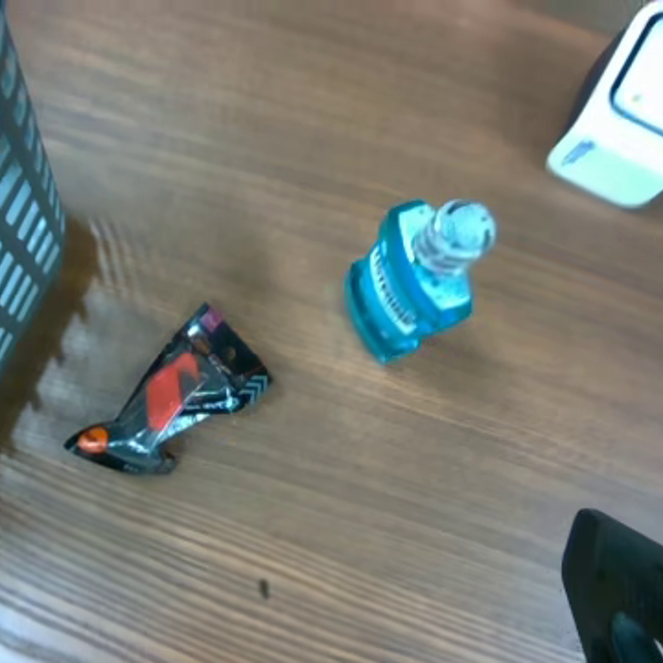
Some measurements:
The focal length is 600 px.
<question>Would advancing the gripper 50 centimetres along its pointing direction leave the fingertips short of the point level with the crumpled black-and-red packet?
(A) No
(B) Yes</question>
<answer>(A)</answer>
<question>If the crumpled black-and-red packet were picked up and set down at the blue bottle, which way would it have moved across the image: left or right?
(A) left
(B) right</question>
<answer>(B)</answer>
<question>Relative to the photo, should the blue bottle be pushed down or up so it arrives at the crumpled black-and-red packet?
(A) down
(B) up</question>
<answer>(A)</answer>
